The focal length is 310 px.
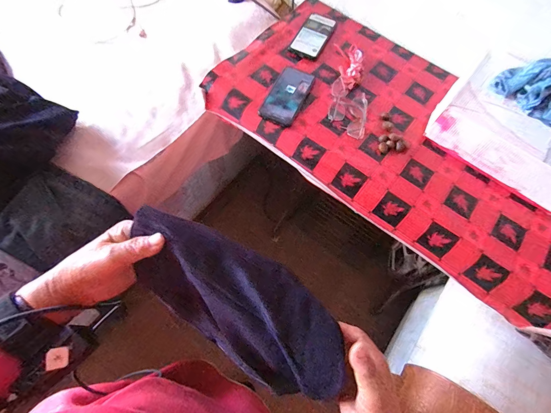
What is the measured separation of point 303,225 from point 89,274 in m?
1.143

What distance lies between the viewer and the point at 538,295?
0.533 metres

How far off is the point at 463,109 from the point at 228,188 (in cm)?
96.6

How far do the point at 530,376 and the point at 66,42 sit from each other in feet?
4.292

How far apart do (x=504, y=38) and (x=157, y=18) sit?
85.9 centimetres

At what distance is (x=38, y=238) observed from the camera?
579mm

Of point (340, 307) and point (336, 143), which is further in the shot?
point (340, 307)

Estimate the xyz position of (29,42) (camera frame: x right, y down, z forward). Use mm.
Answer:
(-638, -425, 794)

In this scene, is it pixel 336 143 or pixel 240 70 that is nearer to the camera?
pixel 336 143

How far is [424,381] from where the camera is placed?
25.11 inches

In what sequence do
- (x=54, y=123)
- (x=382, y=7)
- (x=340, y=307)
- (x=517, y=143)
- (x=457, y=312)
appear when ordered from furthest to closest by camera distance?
(x=340, y=307) > (x=382, y=7) > (x=457, y=312) > (x=54, y=123) > (x=517, y=143)

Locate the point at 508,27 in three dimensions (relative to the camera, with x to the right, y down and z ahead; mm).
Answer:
(501, -385, 658)

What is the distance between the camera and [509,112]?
1.998 feet

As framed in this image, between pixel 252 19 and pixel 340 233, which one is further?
pixel 340 233

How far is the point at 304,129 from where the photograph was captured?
65.4 centimetres

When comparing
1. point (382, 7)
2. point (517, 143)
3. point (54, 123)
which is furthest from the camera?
point (382, 7)

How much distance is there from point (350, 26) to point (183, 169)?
57.7 centimetres

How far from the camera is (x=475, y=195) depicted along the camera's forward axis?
0.628 metres

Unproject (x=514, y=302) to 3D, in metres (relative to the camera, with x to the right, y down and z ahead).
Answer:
(0.436, 0.175, 0.558)

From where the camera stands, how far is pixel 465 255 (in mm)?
571

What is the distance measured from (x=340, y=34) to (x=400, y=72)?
0.182 m

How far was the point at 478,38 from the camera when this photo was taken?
2.309 ft

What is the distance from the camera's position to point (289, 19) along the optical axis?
0.806 metres
